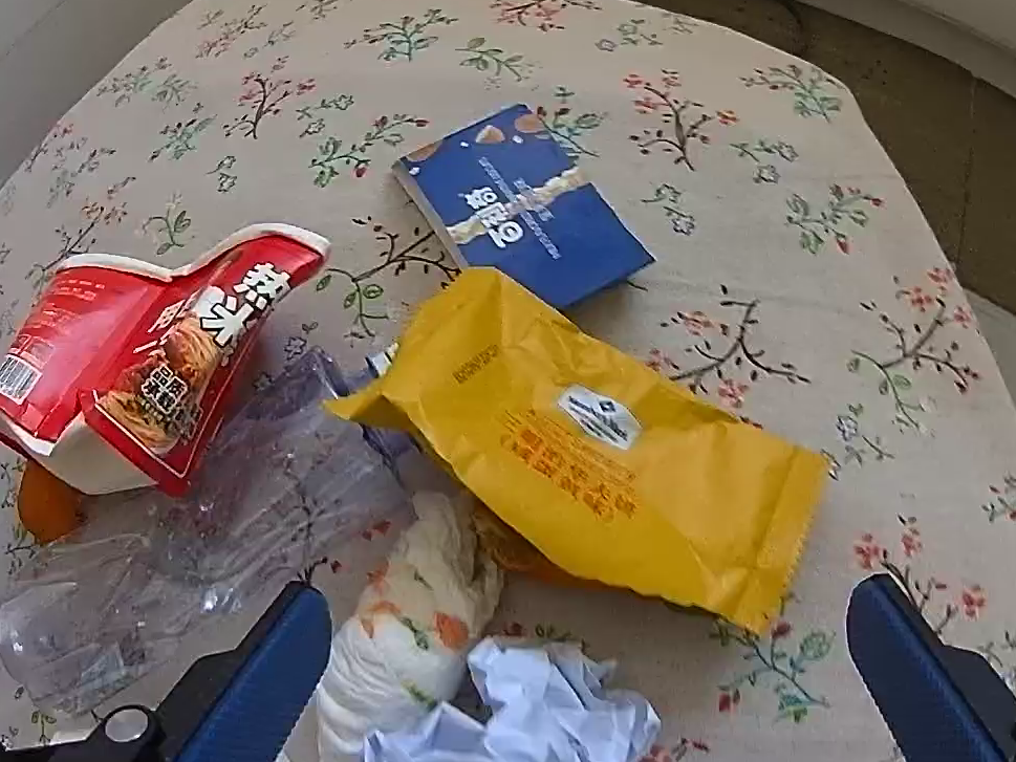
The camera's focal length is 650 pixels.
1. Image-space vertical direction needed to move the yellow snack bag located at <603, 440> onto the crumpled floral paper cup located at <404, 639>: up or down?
down
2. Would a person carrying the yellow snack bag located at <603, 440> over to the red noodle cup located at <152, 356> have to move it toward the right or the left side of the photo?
left
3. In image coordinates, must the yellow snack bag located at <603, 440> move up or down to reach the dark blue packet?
up
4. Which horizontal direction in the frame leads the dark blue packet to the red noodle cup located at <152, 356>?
left
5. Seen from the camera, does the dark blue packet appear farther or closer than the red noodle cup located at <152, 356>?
farther
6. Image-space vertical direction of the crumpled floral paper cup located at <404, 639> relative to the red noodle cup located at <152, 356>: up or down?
down
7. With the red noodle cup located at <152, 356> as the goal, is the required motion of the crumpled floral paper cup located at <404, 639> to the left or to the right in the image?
left
